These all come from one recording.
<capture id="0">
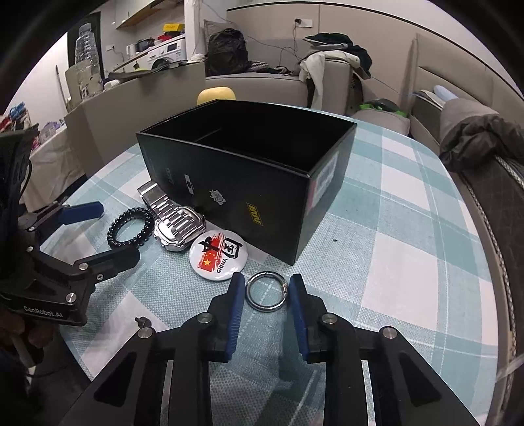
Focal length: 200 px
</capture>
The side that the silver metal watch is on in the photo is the left.
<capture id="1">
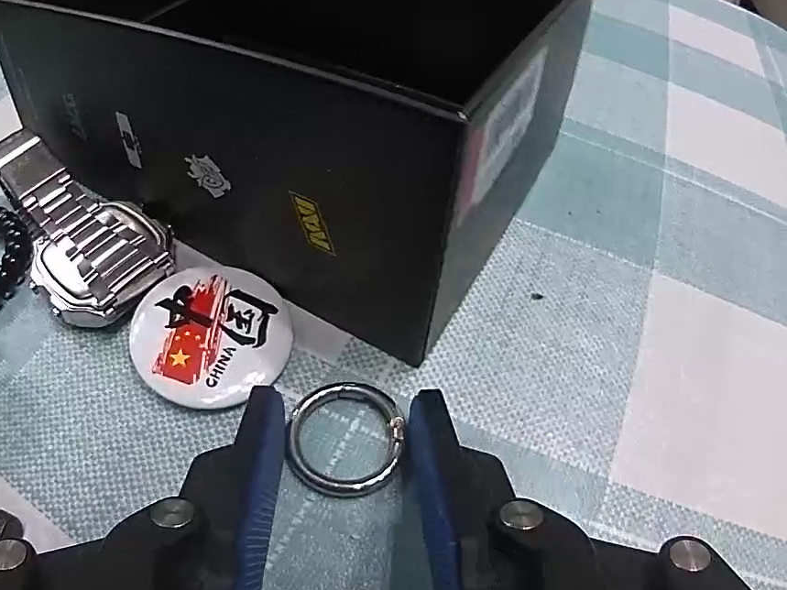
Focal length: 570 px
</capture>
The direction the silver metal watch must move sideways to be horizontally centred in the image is right.
